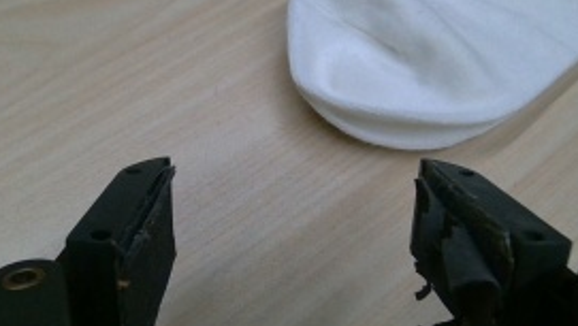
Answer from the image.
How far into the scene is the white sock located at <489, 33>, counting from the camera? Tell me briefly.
Approximately 0.180 m.
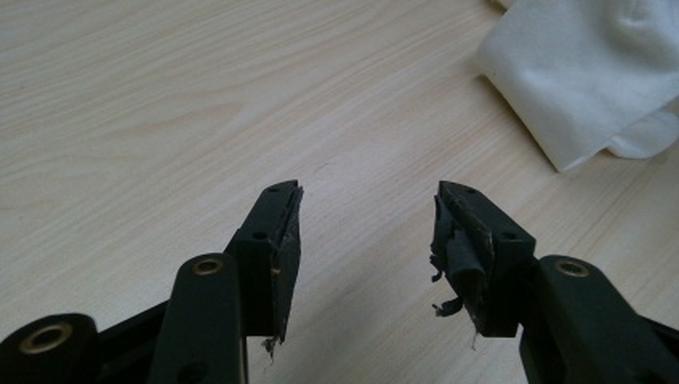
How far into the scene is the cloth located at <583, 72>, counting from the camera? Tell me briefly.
Approximately 0.167 m.
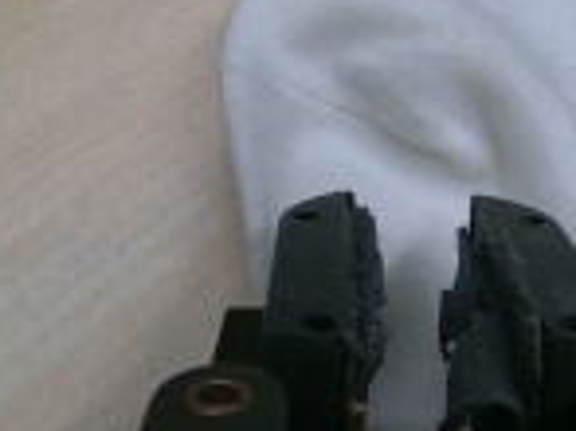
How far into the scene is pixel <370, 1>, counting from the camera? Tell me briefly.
Approximately 0.119 m.
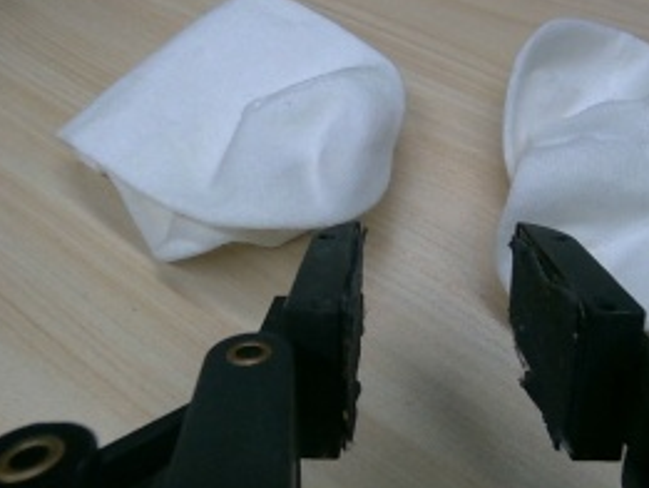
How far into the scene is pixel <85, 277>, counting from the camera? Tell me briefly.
Approximately 0.158 m.
